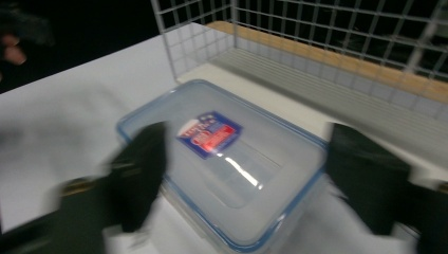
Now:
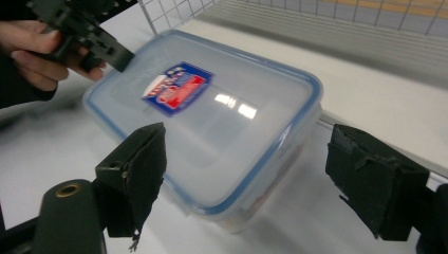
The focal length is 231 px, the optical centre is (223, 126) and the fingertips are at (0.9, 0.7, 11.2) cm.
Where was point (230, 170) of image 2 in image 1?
[258, 218]
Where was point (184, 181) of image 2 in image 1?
[218, 219]
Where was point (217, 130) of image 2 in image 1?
[245, 180]
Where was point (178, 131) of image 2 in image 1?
[212, 173]
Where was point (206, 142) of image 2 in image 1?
[237, 189]
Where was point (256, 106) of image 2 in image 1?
[277, 164]
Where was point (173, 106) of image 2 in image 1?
[207, 149]
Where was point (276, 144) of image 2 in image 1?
[295, 202]
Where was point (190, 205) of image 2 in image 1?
[224, 243]
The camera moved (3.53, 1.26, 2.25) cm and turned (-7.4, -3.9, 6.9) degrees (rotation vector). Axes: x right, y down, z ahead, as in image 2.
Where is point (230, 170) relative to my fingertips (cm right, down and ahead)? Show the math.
Same point in image 1: (258, 218)
Lens distortion: small
Without the rotation = (258, 218) rotated by (7.4, 3.9, -6.9) degrees = (281, 180)
Disparity in x = 281 - 230 = 51 px
Pixels from centre = 281 - 223 = 58 px
Depth = (focal length * move right - pixels from centre * move ahead) / disparity = (231 * 3.53 - 58 * 2.25) / 51 = (815.43 - 130.5) / 51 = 684.93 / 51 = 13.4 cm
Right of the camera = (x - centre x) * depth / focal length = (230 - 223) * 13.4 / 231 = 0.4 cm
Down from the camera = (y - centre y) * depth / focal length = (170 - 126) * 13.4 / 231 = 2.6 cm
From the fingertips = (right, down, depth) - fingertips = (0.4, 2.6, 13.4) - (0.9, 0.7, 11.2) = (-0.5, 1.9, 2.2) cm
Between the fingers? no
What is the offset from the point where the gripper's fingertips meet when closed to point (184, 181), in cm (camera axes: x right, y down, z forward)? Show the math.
Same point in image 1: (218, 219)
Lens distortion: small
Without the rotation = (218, 219) rotated by (7.4, 3.9, -6.9) degrees = (243, 185)
Disparity in x = 243 - 184 = 59 px
Pixels from centre = 243 - 223 = 20 px
Depth = (focal length * move right - pixels from centre * move ahead) / disparity = (231 * 3.53 - 20 * 2.25) / 59 = (815.43 - 45) / 59 = 770.43 / 59 = 13.1 cm
Right of the camera = (x - centre x) * depth / focal length = (184 - 223) * 13.1 / 231 = -2.2 cm
Down from the camera = (y - centre y) * depth / focal length = (181 - 126) * 13.1 / 231 = 3.1 cm
From the fingertips = (right, down, depth) - fingertips = (-2.2, 3.1, 13.1) - (0.9, 0.7, 11.2) = (-3.1, 2.4, 1.9) cm
Between the fingers? no
